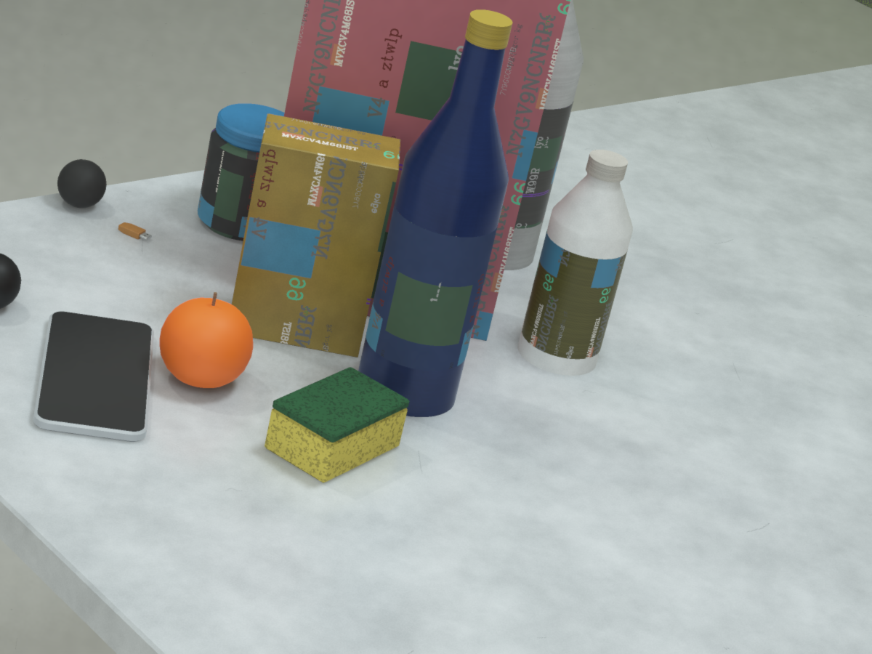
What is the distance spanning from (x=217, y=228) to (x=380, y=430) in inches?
13.33

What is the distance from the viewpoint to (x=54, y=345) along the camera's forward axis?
1642 mm

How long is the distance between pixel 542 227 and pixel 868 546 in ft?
1.634

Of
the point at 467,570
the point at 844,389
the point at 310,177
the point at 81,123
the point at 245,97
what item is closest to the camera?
the point at 467,570

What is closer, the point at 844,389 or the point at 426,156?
the point at 426,156

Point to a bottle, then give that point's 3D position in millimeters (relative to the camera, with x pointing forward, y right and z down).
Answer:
(442, 234), at (1605, 4, -65)

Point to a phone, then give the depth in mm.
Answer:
(95, 377), 1614 mm

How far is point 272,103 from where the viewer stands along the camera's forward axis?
3.978m

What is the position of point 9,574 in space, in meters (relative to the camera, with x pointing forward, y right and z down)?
(2.604, -0.489, 0.283)

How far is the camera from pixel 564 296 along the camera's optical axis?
1751mm

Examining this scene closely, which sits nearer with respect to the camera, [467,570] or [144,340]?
[467,570]

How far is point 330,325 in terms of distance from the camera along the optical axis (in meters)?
1.723

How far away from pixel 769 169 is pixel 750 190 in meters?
0.069

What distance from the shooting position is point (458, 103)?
158.6 centimetres

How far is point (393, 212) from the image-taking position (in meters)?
1.634

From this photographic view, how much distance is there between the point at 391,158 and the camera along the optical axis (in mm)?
1677

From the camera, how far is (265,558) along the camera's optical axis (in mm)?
1474

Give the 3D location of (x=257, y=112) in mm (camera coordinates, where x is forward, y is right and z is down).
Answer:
(1866, -146, -176)

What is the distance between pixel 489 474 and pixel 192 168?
212.5cm
